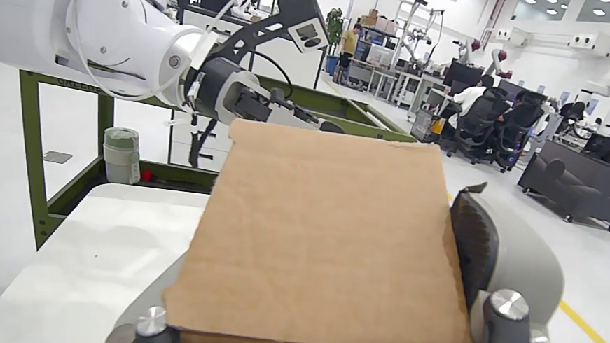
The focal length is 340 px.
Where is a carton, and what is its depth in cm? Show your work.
Position in the image: (319, 281)
Edges: (188, 252), (461, 287)
Span in pixels = sqrt((461 - 188)^2 + (287 - 252)^2) = 275 px
Physical span ≈ 7.5 cm
Distance = focal length * physical span / span in pixels = 340 * 7.5 / 275 = 9.3 cm
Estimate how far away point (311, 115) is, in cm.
36.8
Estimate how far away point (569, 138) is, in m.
4.063
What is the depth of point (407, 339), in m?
0.081
